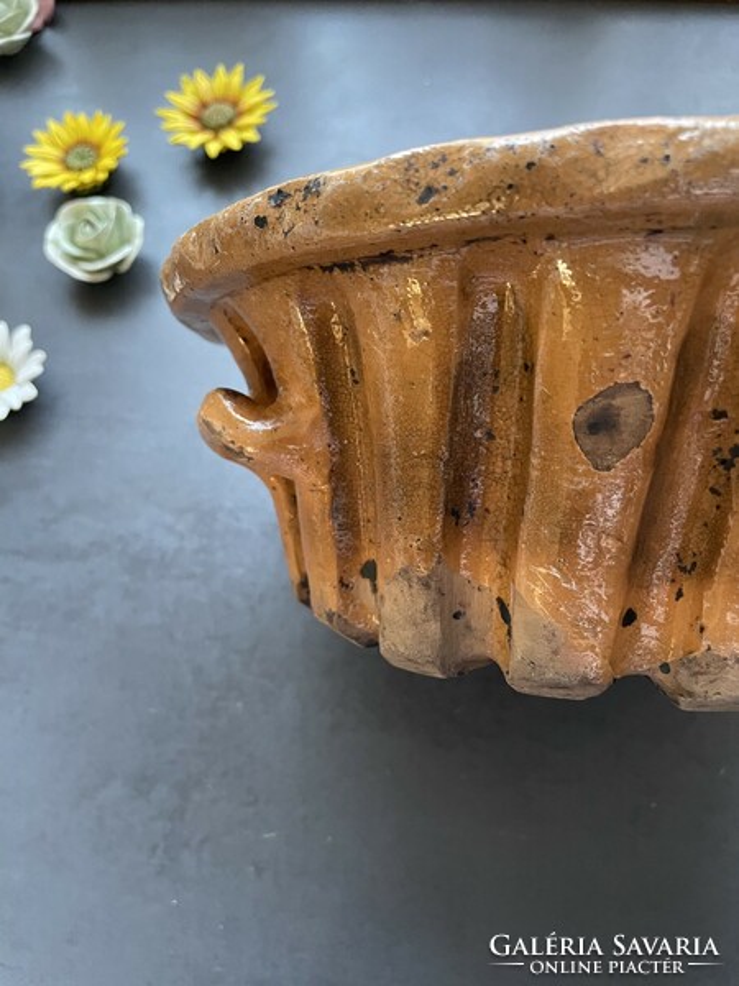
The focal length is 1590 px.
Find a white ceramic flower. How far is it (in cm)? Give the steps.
Pixel: (94, 239)
Opposite edges: (45, 250), (143, 227)
Size in pixels = √((143 − 45)² + (250 − 227)²) = 101 px
Actual size ≈ 3.8 cm
Depth = focal length × actual size ÷ size in pixels = 1590 × 3.8 ÷ 101 = 59.8 cm
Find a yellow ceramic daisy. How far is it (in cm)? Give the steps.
Pixel: (217, 110)
Opposite edges: (161, 125), (271, 97)
Size in pixels = √((271 − 161)² + (125 − 97)²) = 114 px
Actual size ≈ 4.3 cm
Depth = focal length × actual size ÷ size in pixels = 1590 × 4.3 ÷ 114 = 60.0 cm
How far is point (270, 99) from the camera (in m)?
0.626
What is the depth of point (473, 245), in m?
0.373
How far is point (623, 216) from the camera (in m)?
0.355
